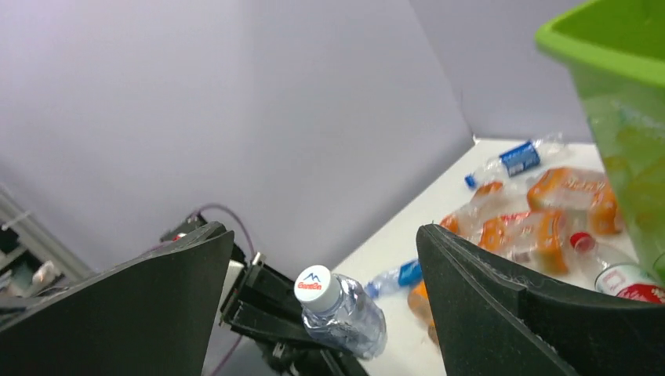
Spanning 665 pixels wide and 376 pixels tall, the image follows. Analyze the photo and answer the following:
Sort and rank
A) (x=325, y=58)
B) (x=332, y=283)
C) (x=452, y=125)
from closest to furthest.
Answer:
1. (x=332, y=283)
2. (x=325, y=58)
3. (x=452, y=125)

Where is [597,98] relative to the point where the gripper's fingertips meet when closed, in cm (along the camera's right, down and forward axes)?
(26.2, -10.5, 17.5)

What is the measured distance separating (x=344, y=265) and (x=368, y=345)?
592 mm

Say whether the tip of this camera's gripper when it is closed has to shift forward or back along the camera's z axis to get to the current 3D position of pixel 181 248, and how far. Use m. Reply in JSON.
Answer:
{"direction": "back", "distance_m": 0.043}

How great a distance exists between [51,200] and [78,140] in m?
0.134

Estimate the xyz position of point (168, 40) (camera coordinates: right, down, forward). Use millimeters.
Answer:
(-344, -313, 717)

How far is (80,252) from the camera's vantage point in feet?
2.346

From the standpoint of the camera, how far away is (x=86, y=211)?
2.323 feet

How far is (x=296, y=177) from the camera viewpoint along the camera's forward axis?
87.8 centimetres

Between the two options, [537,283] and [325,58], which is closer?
[537,283]

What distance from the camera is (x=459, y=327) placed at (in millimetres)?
103

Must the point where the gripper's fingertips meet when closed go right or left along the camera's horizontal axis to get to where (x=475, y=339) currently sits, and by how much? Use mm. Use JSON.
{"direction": "right", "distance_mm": 43}

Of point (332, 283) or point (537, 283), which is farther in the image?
point (332, 283)

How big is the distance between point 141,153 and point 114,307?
76.2cm

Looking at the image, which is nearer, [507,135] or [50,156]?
[50,156]

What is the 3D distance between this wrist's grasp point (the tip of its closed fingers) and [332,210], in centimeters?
78.7

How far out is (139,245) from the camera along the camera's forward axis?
2.487 ft

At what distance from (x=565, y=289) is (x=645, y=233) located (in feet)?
1.466

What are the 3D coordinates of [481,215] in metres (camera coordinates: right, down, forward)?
(0.316, 0.059, 0.707)

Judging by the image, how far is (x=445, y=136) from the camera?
41.17 inches

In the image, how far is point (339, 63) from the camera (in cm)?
87.4

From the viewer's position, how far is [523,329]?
0.070 meters

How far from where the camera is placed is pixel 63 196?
68.8cm

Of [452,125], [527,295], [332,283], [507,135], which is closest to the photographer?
[527,295]

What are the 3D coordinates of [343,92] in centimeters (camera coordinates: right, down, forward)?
(3.6, -25.0, 89.2)

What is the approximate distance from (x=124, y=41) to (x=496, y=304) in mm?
827

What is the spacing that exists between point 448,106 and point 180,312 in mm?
1053
